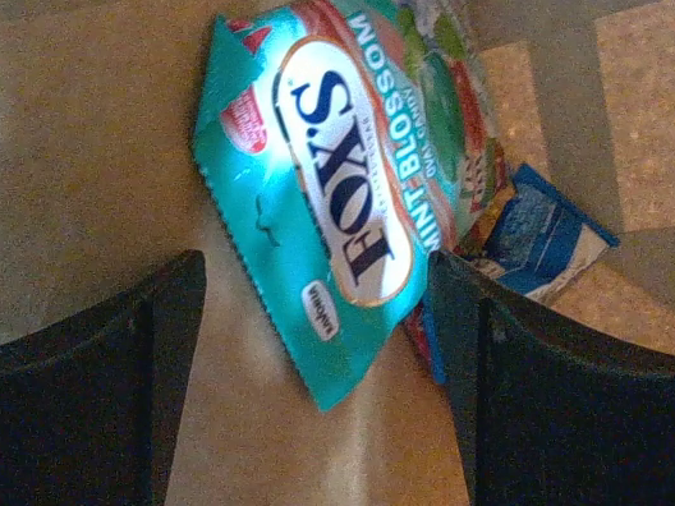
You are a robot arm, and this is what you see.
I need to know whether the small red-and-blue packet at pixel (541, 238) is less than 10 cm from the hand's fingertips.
No.
